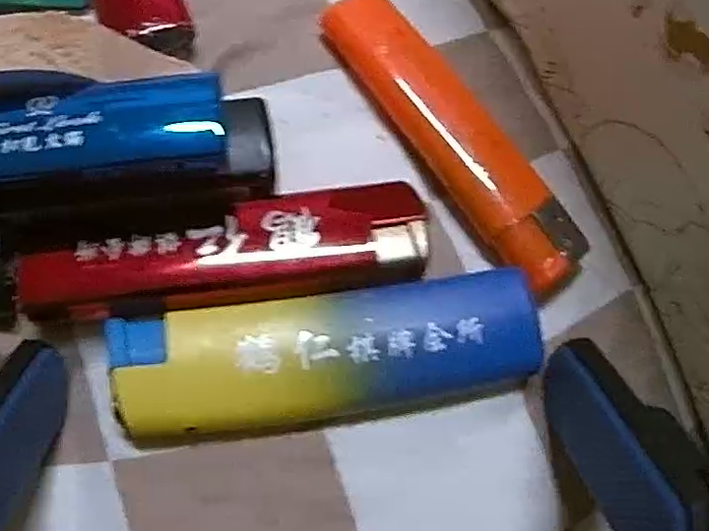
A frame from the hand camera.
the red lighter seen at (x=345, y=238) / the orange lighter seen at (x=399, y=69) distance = 4.5 centimeters
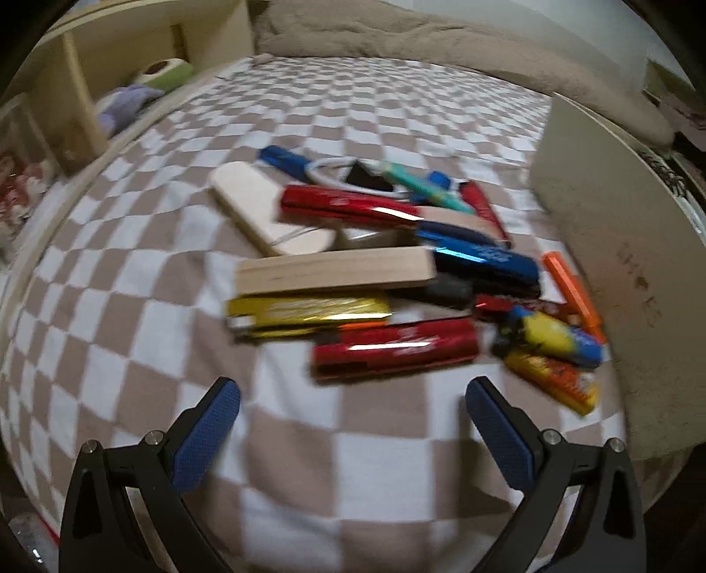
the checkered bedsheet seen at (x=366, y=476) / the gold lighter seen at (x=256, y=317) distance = 8.6 centimeters
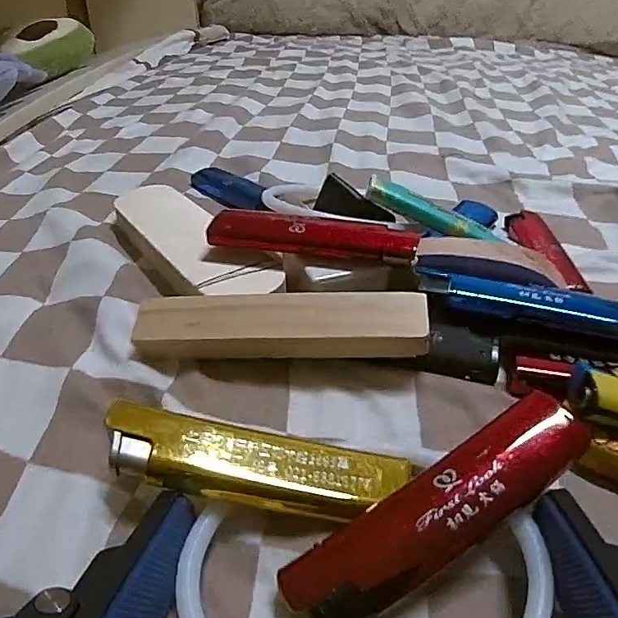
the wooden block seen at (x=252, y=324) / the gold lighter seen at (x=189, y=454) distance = 5.6 centimeters
